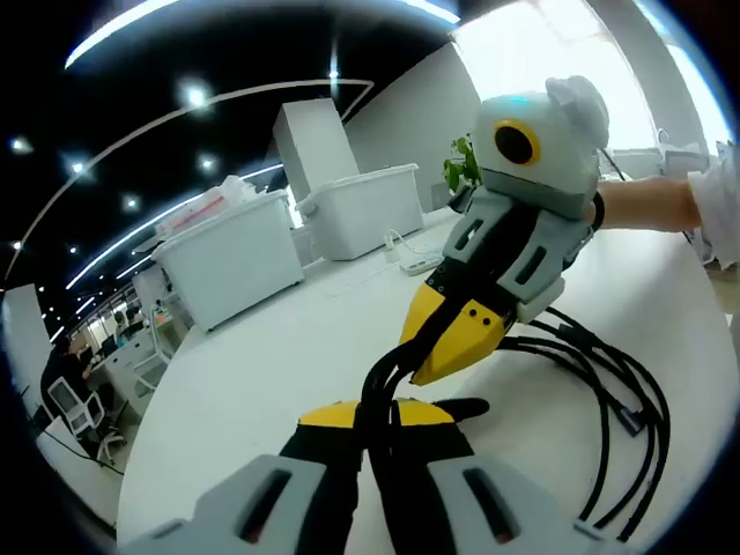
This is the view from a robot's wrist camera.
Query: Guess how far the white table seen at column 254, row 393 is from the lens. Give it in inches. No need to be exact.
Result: Roughly 9 inches.
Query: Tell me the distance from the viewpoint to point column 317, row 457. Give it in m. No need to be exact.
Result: Depth: 0.06 metres.
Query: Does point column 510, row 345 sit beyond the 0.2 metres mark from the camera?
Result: no
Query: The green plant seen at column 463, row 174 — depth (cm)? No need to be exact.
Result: Looks like 89 centimetres.
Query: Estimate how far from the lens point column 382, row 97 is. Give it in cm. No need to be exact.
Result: The depth is 294 centimetres.
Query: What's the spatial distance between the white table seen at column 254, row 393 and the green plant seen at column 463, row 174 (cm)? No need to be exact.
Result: That's roughly 100 centimetres.
